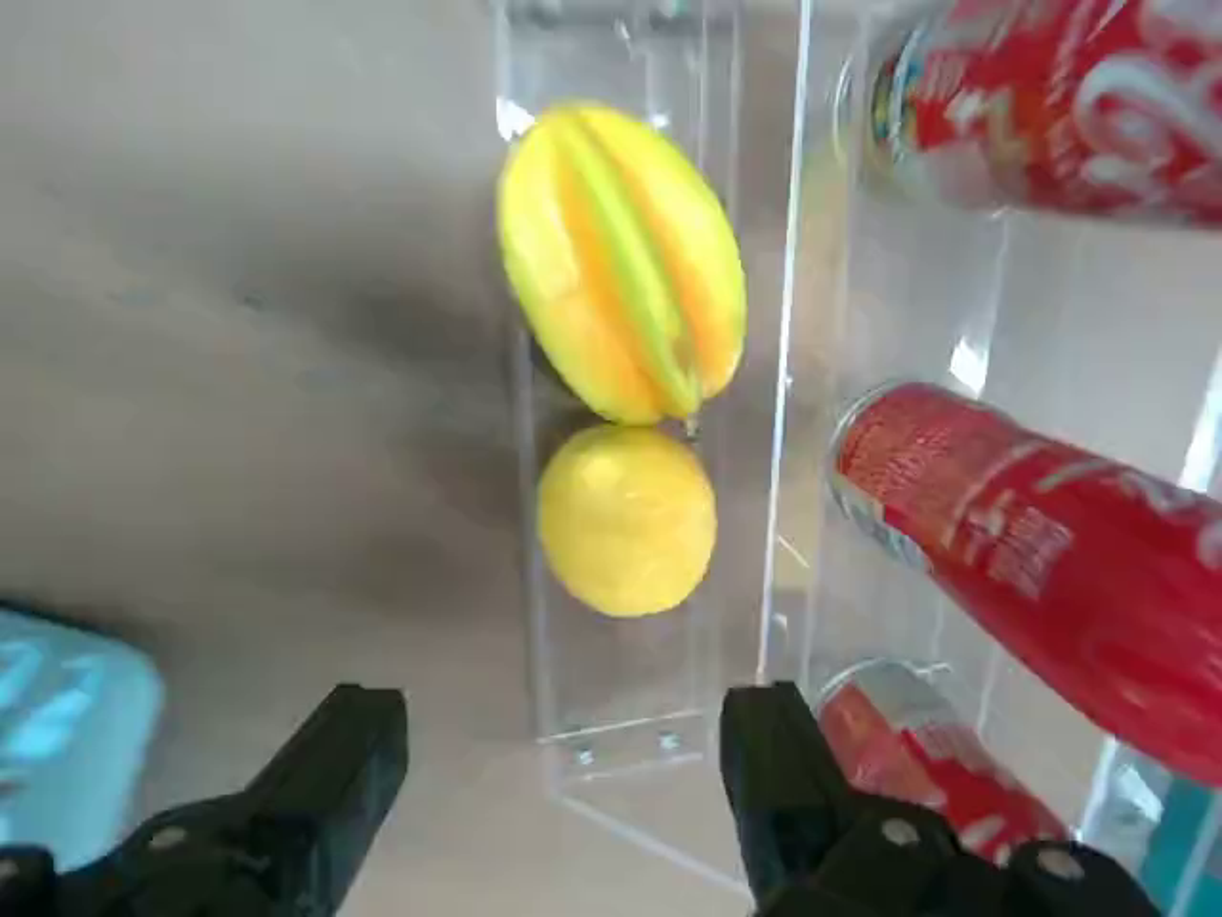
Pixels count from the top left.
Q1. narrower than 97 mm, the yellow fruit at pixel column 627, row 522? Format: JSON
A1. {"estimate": true}

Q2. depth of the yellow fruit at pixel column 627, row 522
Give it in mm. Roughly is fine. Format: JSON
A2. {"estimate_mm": 248}

